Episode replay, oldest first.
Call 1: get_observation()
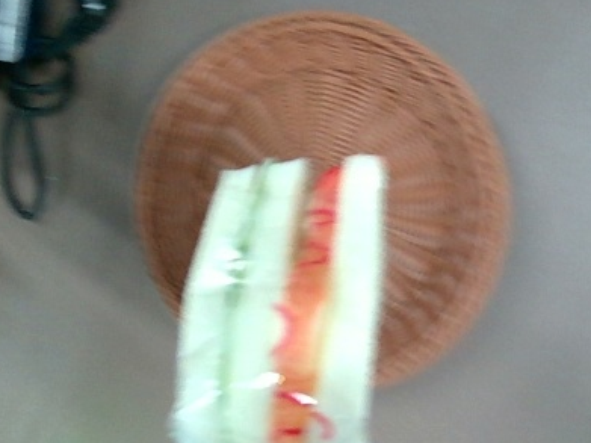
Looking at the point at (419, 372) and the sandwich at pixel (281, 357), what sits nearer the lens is the sandwich at pixel (281, 357).
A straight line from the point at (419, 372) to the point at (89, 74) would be 39.5 centimeters long.
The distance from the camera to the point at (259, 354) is 13.9 centimeters.
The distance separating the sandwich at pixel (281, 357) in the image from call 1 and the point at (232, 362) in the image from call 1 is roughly 1.2 centimeters.
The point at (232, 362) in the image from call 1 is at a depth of 13.8 centimeters.
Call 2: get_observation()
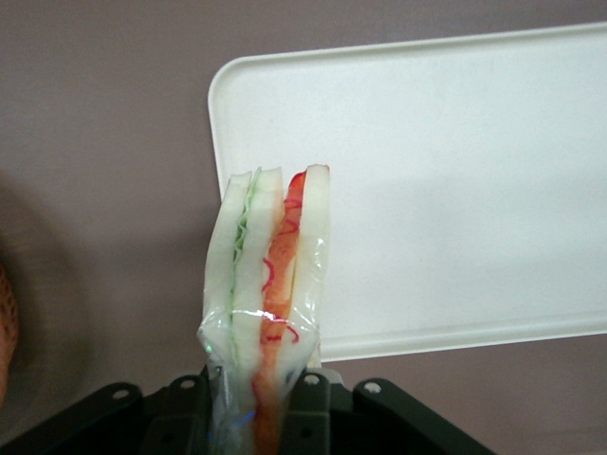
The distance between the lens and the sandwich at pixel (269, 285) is 13.3 centimeters.
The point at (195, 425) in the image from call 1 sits 13.3 centimeters from the camera.
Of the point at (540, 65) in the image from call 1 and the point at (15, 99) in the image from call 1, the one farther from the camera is the point at (15, 99) in the image from call 1.
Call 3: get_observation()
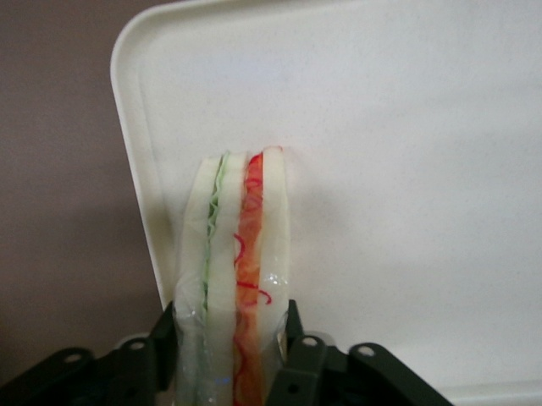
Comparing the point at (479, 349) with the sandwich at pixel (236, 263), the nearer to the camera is the sandwich at pixel (236, 263).
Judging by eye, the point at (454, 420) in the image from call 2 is 37.2 centimeters from the camera.
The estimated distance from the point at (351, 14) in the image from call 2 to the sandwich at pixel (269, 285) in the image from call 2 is 26.0 centimeters.
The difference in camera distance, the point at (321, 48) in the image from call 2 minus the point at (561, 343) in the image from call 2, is -5.7 centimeters.
